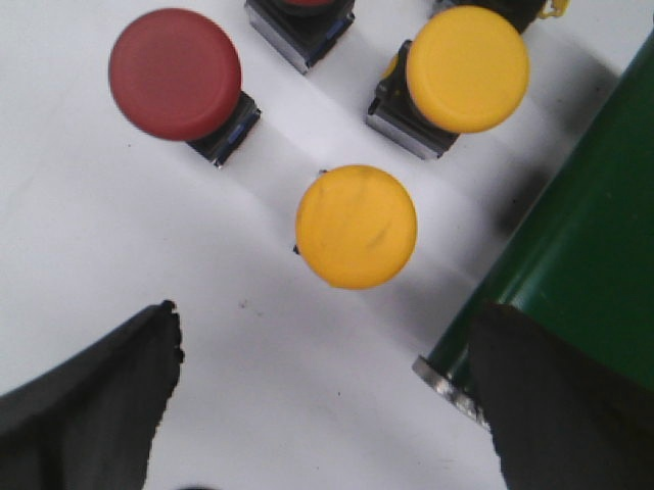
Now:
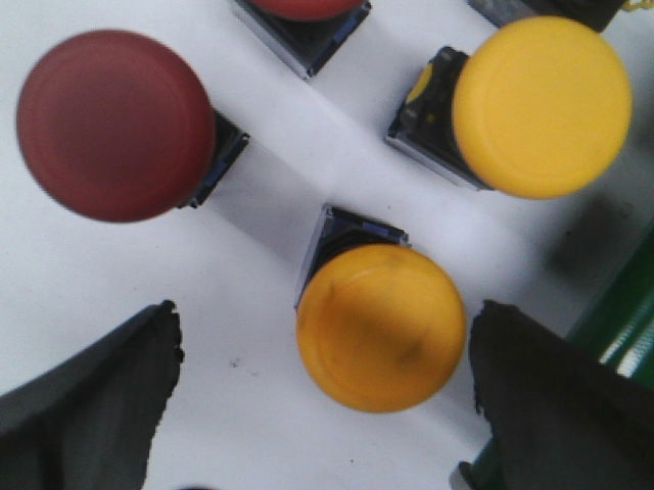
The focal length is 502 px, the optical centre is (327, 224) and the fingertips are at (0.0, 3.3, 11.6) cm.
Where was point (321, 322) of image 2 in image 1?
[313, 217]
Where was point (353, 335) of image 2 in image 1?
[335, 227]
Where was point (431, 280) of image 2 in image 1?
[391, 188]
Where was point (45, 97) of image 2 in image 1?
[130, 50]
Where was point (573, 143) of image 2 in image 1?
[489, 90]
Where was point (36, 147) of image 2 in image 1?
[122, 84]
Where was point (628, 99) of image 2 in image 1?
[525, 63]
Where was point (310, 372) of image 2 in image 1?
[305, 254]
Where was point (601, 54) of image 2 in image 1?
[505, 30]
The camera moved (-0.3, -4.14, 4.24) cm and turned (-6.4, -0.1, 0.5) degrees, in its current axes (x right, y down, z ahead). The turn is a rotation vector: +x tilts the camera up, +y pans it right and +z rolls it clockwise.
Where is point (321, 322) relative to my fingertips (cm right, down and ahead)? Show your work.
Same point in image 1: (313, 217)
Lens distortion: small
Corrected for the turn = (313, 217) rotated by (6.4, 0.1, -0.5) degrees = (313, 161)
Shift in y = 161 - 322 = -161 px
Pixels from centre = 161 - 224 = -63 px
Depth = (focal length × move down - pixels from centre × move ahead) / shift = (502 × (-4.14) - (-63) × 4.24) / (-161) = (-2078.28 - (-267.12)) / (-161) = -1811.16 / (-161) = 11.2 cm
Right of the camera = (x - centre x) × depth / focal length = (321 - 327) × 11.2 / 502 = -0.1 cm
Down from the camera = (y - centre y) × depth / focal length = (322 - 224) × 11.2 / 502 = 2.2 cm
From the fingertips = (right, down, depth) - fingertips = (-0.1, 2.2, 11.2) - (0.0, 3.3, 11.6) = (-0.1, -1.1, -0.4) cm
Between the fingers? maybe
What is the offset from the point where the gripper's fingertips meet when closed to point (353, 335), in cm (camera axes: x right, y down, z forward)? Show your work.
Same point in image 1: (335, 227)
Lens distortion: small
Corrected for the turn = (335, 227) rotated by (6.4, 0.1, -0.5) degrees = (336, 171)
Shift in y = 171 - 335 = -164 px
Pixels from centre = 171 - 224 = -53 px
Depth = (focal length × move down - pixels from centre × move ahead) / shift = (502 × (-4.14) - (-53) × 4.24) / (-164) = (-2078.28 - (-224.72)) / (-164) = -1853.56 / (-164) = 11.3 cm
Right of the camera = (x - centre x) × depth / focal length = (353 - 327) × 11.3 / 502 = 0.6 cm
Down from the camera = (y - centre y) × depth / focal length = (335 - 224) × 11.3 / 502 = 2.5 cm
From the fingertips = (right, down, depth) - fingertips = (0.6, 2.5, 11.3) - (0.0, 3.3, 11.6) = (0.6, -0.8, -0.3) cm
Between the fingers? yes
